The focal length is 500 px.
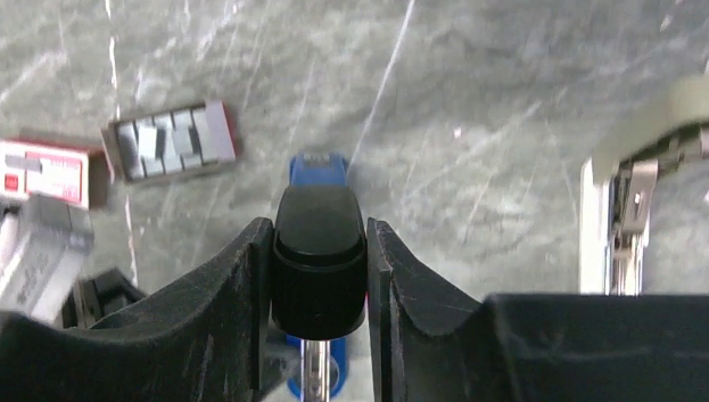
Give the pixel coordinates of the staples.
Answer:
[171,140]

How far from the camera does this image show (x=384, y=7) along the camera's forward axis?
0.271m

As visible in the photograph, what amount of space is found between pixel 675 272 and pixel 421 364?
0.269 meters

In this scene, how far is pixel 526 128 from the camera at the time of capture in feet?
0.891

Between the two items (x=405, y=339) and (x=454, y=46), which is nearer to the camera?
(x=405, y=339)

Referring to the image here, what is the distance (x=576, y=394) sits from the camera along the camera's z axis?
0.032 meters

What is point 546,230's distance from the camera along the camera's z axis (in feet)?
0.920

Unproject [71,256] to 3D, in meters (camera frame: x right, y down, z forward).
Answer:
(-0.108, 0.021, 0.186)

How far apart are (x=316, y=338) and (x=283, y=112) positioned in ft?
0.583

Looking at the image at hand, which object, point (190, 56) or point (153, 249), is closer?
point (190, 56)

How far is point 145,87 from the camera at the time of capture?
30.3 centimetres

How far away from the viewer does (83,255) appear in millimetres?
190

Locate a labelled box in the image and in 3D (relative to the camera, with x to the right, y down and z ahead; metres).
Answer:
(44, 173), at (-0.198, -0.017, 0.308)

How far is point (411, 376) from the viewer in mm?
72

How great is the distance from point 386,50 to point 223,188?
0.130m

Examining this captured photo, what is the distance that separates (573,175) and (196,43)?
23.2cm

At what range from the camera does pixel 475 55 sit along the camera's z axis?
269mm

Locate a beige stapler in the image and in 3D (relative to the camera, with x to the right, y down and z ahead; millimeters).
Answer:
(686, 105), at (107, -31, 159)

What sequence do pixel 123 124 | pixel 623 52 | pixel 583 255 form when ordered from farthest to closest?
pixel 123 124, pixel 583 255, pixel 623 52

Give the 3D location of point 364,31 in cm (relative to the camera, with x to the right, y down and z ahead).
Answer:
(0.6, -9.6, 27.5)
